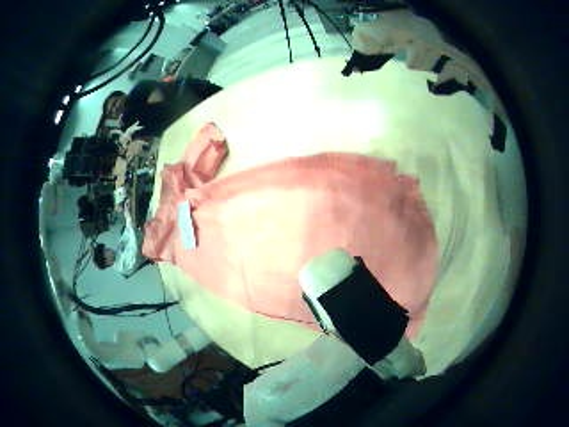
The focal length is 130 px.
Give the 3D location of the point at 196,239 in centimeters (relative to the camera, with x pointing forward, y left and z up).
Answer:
(22.6, 15.8, -5.6)

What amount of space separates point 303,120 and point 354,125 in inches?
2.64

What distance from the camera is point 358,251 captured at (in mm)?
130

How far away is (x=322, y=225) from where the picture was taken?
15.0cm

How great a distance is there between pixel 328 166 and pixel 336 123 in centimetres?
7.3

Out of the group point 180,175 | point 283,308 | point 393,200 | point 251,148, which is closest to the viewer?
point 393,200

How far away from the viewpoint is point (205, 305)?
29.6 centimetres

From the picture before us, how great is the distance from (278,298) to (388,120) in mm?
268

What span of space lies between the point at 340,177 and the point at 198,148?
30.1 cm

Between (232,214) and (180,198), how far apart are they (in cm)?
15.6

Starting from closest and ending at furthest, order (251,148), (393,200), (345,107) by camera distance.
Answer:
(393,200) → (345,107) → (251,148)

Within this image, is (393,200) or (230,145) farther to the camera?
(230,145)

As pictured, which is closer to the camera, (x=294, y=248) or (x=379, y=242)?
(x=379, y=242)

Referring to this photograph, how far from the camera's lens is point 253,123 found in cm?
19.6

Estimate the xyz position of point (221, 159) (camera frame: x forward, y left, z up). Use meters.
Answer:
(0.222, 0.105, 0.091)

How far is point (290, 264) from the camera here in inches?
6.66

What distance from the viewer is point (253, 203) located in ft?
0.620

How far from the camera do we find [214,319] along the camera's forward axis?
0.284 metres

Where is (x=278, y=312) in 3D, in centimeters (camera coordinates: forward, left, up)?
(16.3, 0.2, -14.6)

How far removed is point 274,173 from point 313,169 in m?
0.043

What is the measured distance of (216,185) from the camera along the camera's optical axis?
183 mm

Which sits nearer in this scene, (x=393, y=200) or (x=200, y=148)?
(x=393, y=200)

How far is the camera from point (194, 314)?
35.1cm
